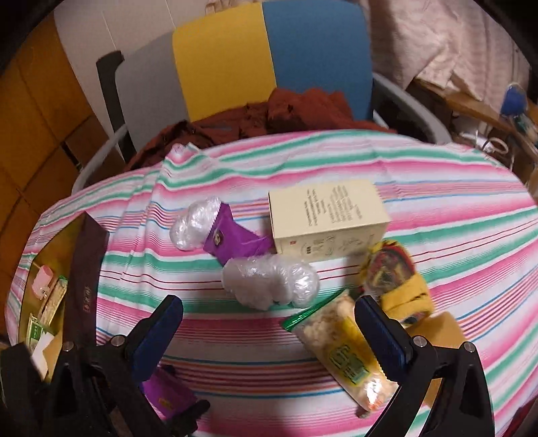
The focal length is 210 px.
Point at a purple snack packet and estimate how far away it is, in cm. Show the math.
Position in the image: (228, 240)
Edge pixels: (219, 262), (245, 228)
Apparent span = √((245 − 219)² + (262 − 228)²) = 43 px
Real span ≈ 3.9 cm
Distance from the camera = focal length × real span / apparent span = 210 × 3.9 / 43 = 19.0 cm
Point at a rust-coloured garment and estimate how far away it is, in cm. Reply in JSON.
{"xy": [314, 110], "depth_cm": 29.1}
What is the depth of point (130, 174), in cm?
36.2
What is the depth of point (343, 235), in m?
0.155
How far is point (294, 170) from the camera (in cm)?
25.8
